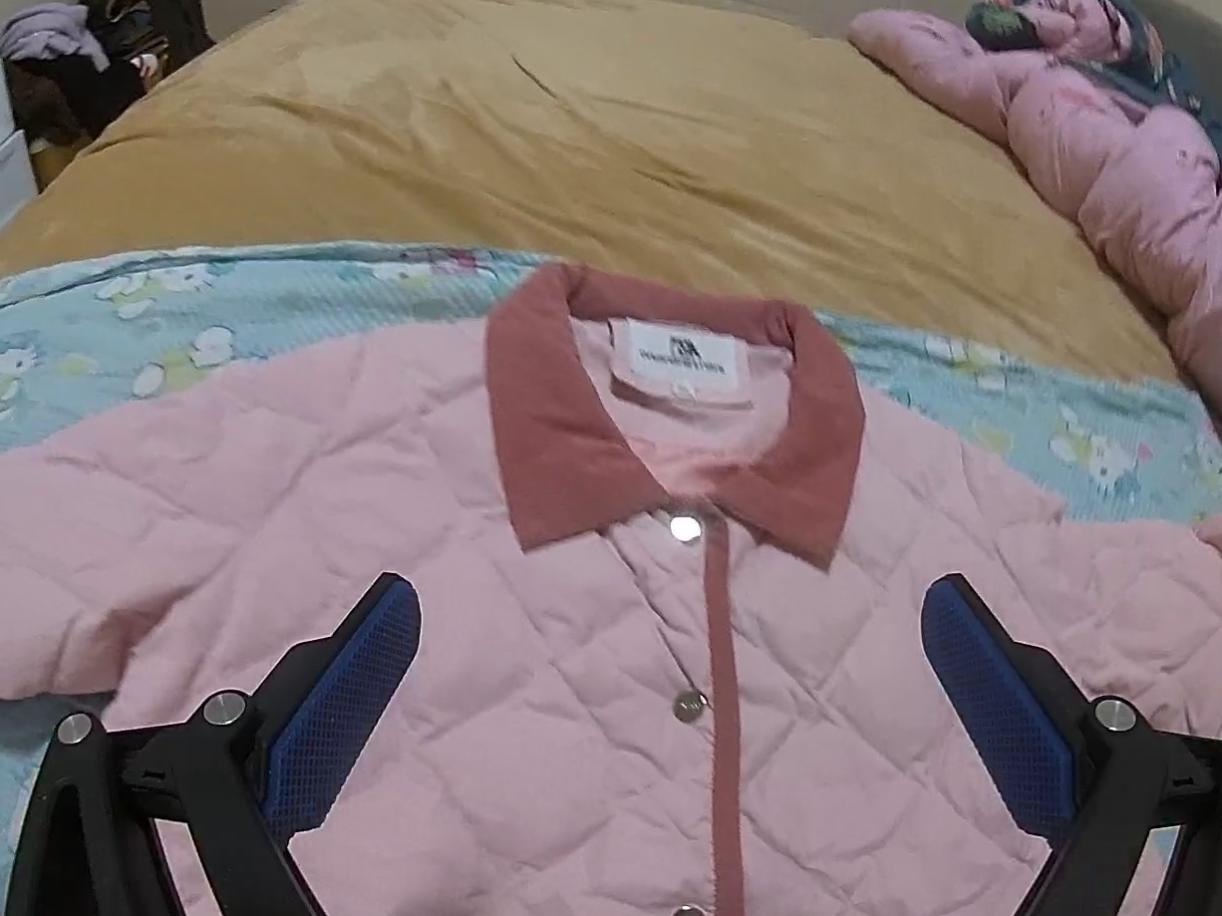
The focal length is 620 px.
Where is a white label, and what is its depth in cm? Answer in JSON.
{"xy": [683, 361], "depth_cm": 38.2}
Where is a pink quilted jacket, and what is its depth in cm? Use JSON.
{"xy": [566, 658], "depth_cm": 25.4}
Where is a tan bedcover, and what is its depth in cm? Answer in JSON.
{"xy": [516, 130], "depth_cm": 59.9}
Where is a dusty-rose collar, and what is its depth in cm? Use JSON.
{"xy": [556, 429], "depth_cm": 31.5}
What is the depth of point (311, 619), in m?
0.230
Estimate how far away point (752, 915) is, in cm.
18.6
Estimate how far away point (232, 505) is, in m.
0.245
